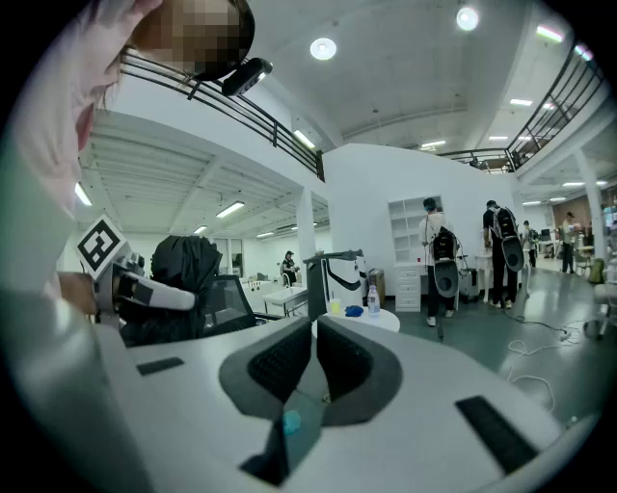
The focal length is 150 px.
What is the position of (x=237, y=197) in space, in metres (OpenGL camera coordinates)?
(-1.821, 1.112, -3.142)

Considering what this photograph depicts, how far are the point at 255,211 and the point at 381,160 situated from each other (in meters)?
3.512

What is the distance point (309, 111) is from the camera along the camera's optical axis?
3.433m

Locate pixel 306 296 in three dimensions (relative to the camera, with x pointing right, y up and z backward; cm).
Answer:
(-13.3, -85.8, -232.9)

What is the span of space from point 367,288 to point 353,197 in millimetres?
1938

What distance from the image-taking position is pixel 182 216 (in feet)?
11.125

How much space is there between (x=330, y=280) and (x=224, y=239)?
5499mm

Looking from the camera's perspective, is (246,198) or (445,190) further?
(246,198)

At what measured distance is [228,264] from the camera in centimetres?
555.3

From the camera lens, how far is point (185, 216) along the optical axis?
3.441 metres

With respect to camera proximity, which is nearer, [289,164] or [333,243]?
[289,164]

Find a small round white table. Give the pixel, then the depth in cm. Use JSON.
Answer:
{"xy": [376, 318], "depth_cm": 77.0}

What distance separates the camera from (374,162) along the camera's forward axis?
9.295 feet

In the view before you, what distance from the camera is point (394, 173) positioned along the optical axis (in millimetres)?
2613

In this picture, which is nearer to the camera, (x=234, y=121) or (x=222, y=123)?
(x=222, y=123)

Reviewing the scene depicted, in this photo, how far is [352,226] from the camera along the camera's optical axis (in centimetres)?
309.7

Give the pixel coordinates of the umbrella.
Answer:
(182, 274)

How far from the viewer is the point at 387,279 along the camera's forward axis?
8.761ft

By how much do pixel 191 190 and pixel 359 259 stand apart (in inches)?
133.63
